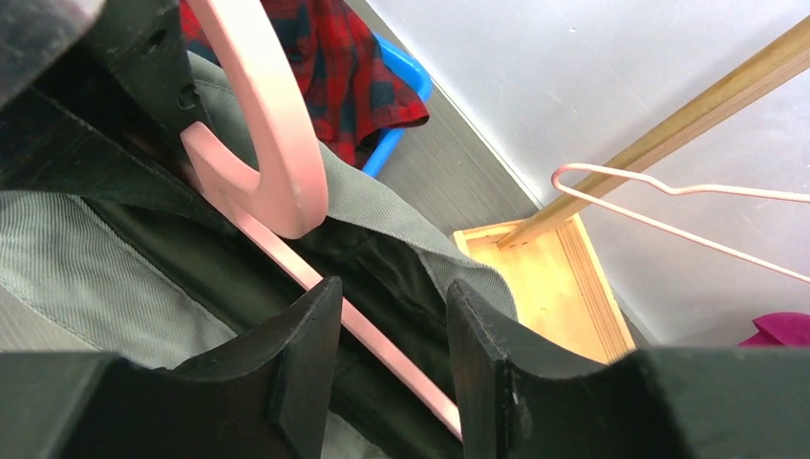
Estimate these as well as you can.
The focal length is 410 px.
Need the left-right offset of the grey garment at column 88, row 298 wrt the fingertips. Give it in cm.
left by 13.3
